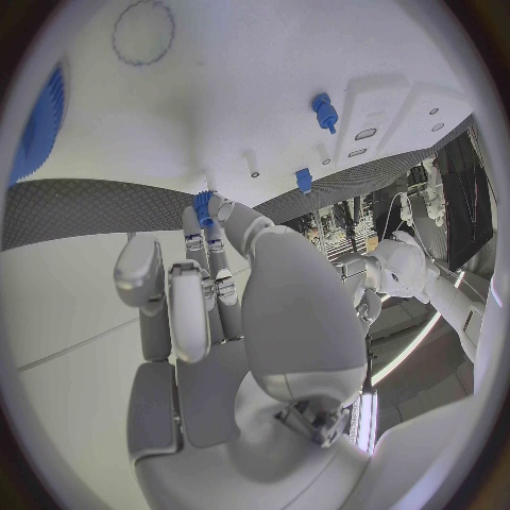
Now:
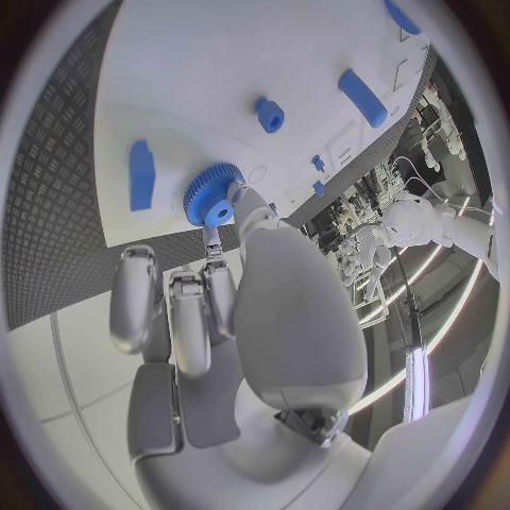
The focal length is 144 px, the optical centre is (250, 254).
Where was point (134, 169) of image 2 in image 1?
moved
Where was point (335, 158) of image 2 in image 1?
[348, 139]
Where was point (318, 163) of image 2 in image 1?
[327, 114]
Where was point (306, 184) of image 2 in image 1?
[288, 162]
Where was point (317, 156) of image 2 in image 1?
[328, 102]
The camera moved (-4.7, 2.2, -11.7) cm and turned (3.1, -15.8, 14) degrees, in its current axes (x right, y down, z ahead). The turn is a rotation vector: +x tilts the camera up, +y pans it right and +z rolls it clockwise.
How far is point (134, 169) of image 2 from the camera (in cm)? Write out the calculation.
Match in image 1: it moved, so can't triangulate
Depth ≈ 5.0 cm
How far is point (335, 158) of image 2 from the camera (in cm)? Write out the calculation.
Match in image 1: (348, 139)
Lens distortion: too large to triangulate
Depth ≈ 20.2 cm
